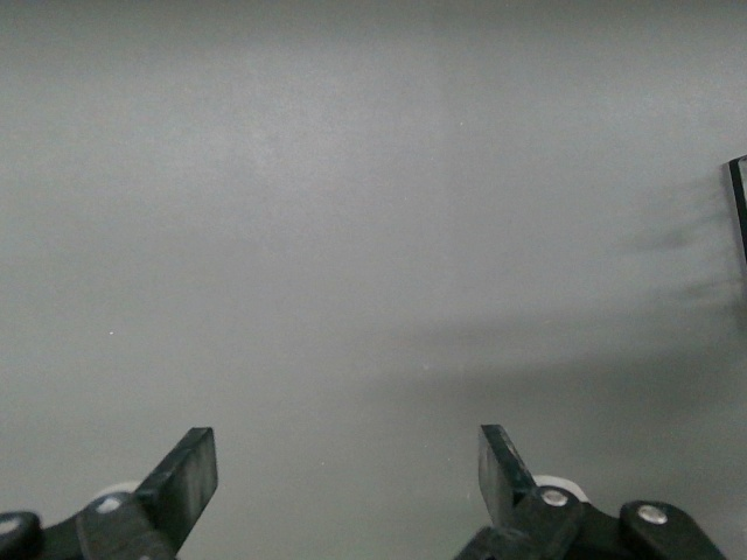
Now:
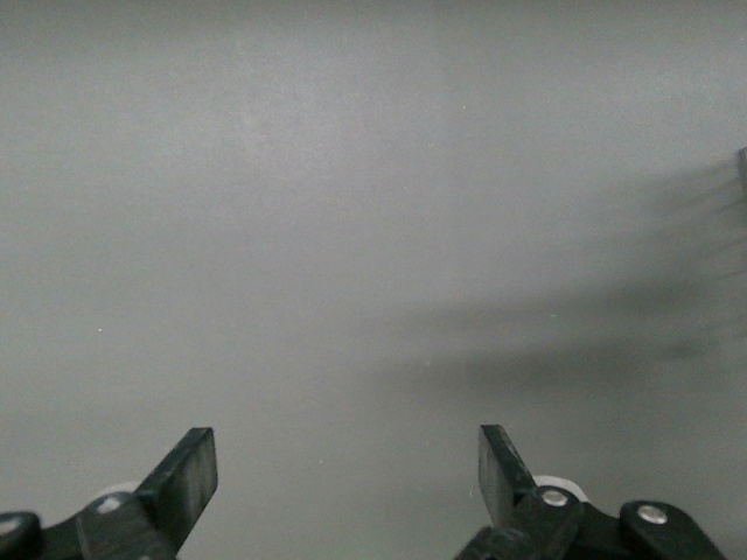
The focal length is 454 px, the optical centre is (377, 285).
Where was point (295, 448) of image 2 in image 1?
[298, 451]
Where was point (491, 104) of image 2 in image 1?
[488, 120]
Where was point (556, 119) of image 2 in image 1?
[548, 135]
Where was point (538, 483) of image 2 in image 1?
on the gripper
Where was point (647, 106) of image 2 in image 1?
[634, 124]
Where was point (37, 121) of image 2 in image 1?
[58, 134]
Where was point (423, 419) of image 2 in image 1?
[422, 423]
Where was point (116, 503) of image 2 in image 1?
on the gripper
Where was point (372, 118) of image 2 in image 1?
[375, 133]
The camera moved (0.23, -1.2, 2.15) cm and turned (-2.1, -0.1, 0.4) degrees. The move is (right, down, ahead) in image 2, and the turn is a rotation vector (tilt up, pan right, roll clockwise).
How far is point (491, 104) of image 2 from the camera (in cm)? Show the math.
Match in image 1: (488, 120)
Lens distortion: small
With the camera's turn undone = (488, 120) rotated by (2.1, 0.1, -0.4) degrees = (489, 100)
Disparity in y = 100 - 104 = -4 px, too small to triangulate
Estimated depth: about 48.6 cm
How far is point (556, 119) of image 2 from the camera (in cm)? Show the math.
Match in image 1: (548, 135)
Lens distortion: small
With the camera's turn undone = (548, 135) rotated by (2.1, 0.1, -0.4) degrees = (550, 115)
Disparity in x = 550 - 556 = -6 px, too small to triangulate
Estimated depth: about 48.8 cm
